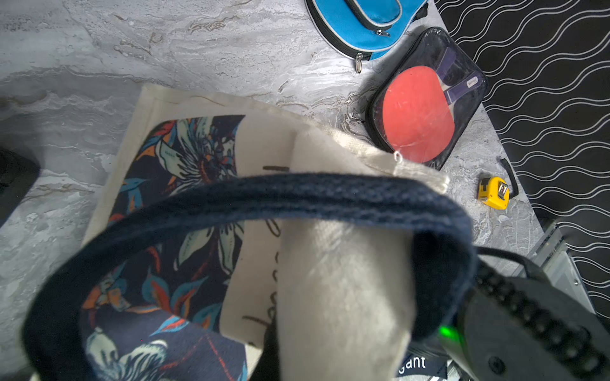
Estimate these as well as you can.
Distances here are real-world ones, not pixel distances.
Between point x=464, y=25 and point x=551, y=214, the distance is 17.9 in.
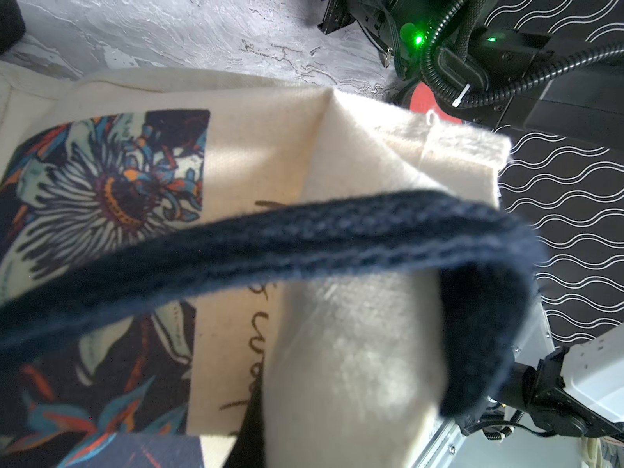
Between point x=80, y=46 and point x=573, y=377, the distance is 24.6 in.
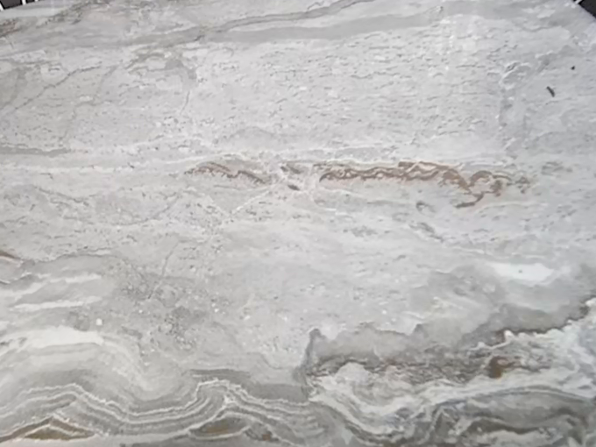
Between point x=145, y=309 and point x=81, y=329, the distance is 0.9 in.
